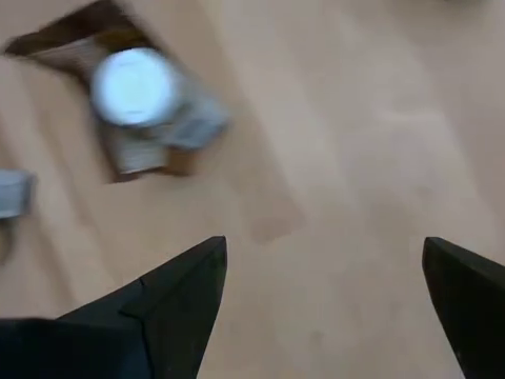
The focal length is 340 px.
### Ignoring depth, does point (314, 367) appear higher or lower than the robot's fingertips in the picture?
lower

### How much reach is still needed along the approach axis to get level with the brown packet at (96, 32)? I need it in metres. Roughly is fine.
~0.12 m

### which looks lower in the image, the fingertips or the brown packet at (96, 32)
the fingertips

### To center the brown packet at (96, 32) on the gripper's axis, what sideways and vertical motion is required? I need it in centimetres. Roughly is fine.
left 13 cm, up 7 cm

